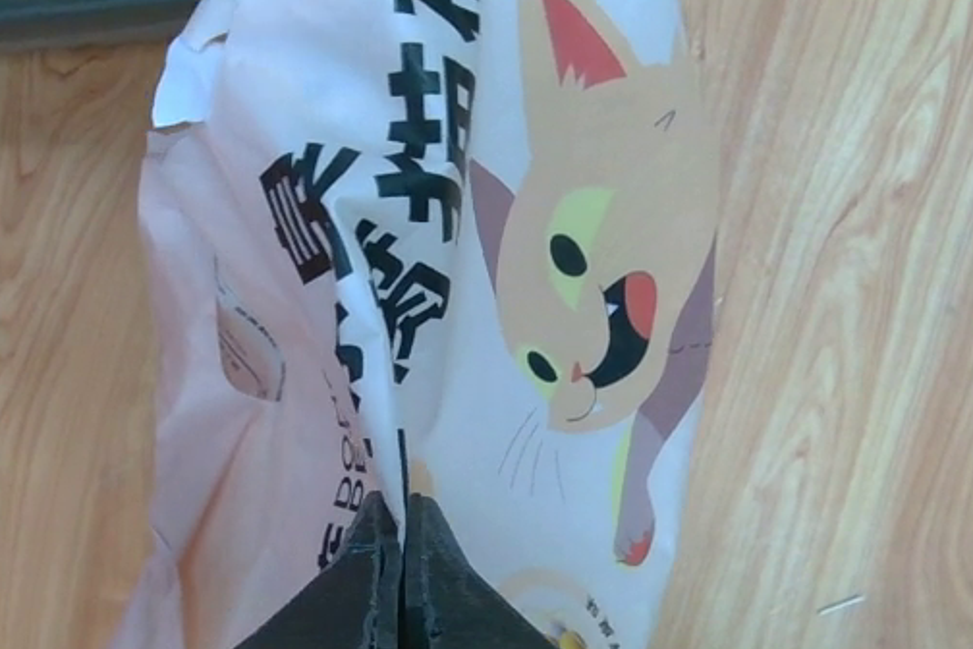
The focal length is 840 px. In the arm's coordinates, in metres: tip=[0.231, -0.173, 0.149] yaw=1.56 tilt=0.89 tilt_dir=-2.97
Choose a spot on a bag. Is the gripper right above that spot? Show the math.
Bag: at (433, 174)
Spot straight below the gripper: (492, 460)
Offset right in the image ≈ 0.007 m (as if seen from straight overhead; perspective puts the point's pixel left of the landing spot)
Offset up in the image ≈ 0.056 m
Image right, in the arm's axes = (cos(yaw), sin(yaw)) = (cos(1.56), sin(1.56)) = (0.011, 1.000)
Image up, in the arm's axes = (-sin(yaw), cos(yaw)) = (-1.000, 0.011)
Move = offset right × image right + offset up × image up = 0.007 × (0.011, 1.000) + 0.056 × (-1.000, 0.011) = (-0.056, 0.008) m
Target = tip + move = (0.231, -0.173) + (-0.056, 0.008) = (0.175, -0.165) m
Distance to move = √((-0.056)² + 0.008²) = 0.057 m
Lined up (within 0.02 m)? 0.057 ≥ 0.02, so no
